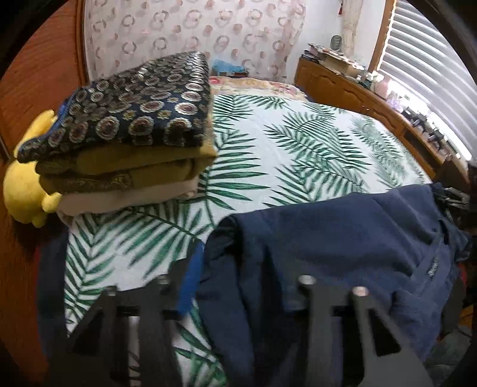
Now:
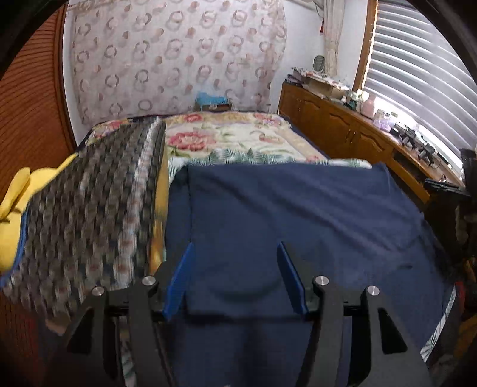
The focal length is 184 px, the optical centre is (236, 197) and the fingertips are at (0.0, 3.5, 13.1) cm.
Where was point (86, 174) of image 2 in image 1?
[143, 68]
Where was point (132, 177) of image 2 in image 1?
[190, 70]
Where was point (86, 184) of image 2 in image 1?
[144, 72]
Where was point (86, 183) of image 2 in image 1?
[144, 72]
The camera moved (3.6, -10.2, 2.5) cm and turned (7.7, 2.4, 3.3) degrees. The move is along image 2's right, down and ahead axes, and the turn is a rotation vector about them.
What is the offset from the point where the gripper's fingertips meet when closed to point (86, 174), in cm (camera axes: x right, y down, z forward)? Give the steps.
In image 1: (143, 68)
Lens distortion: too large to triangulate
Estimated depth ≈ 14.9 cm
Right of the camera ≈ -16.5 cm
Down from the camera ≈ -2.5 cm
From the fingertips = (right, down, depth) - fingertips = (-16.5, -2.5, 14.9) - (0.0, 3.5, 13.1) = (-16.5, -6.0, 1.8) cm
Is that point where the fingertips would close? no
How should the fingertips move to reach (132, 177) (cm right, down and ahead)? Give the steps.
In image 1: (190, 70)
Lens distortion: too large to triangulate
Estimated depth ≈ 16.0 cm
Right of the camera ≈ -10.3 cm
Down from the camera ≈ -2.0 cm
From the fingertips = (right, down, depth) - fingertips = (-10.3, -2.0, 16.0) - (0.0, 3.5, 13.1) = (-10.3, -5.5, 2.9) cm
Is that point where the fingertips would close? no
